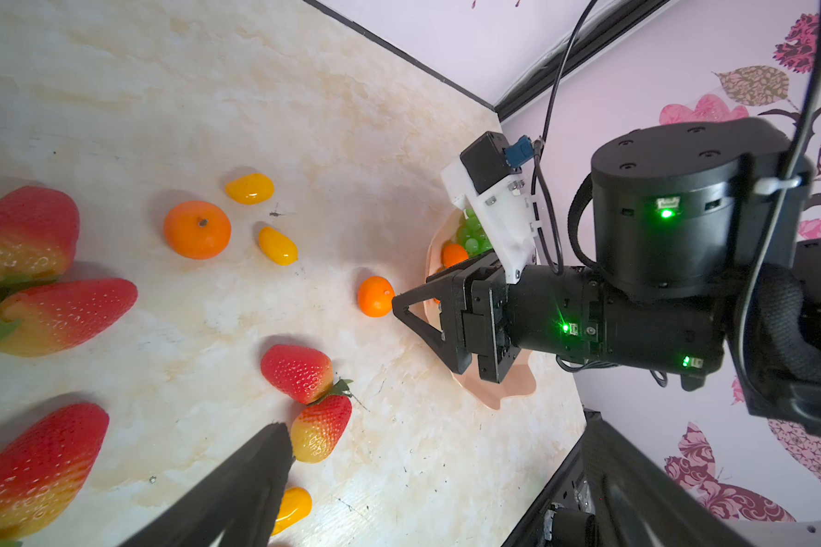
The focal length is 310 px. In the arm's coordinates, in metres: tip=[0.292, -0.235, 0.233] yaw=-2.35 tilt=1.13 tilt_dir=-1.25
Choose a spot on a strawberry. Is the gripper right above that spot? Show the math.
Strawberry: at (69, 307)
Where the gripper would land: (233, 437)
Offset right in the image ~ -0.106 m
Offset up in the image ~ 0.060 m
Image right, in the arm's axes = (cos(yaw), sin(yaw)) = (cos(-2.35), sin(-2.35)) = (-0.703, -0.711)
Image up, in the arm's axes = (-sin(yaw), cos(yaw)) = (0.711, -0.703)
Move = offset right * image right + offset up * image up = -0.106 * (-0.703, -0.711) + 0.060 * (0.711, -0.703) = (0.117, 0.033) m
New position = tip + move = (0.292, -0.235) + (0.117, 0.033) = (0.409, -0.202) m
Distance to move = sqrt(0.117**2 + 0.033**2) = 0.122 m
Lined up (within 0.02 m)? 0.122 >= 0.02, so no
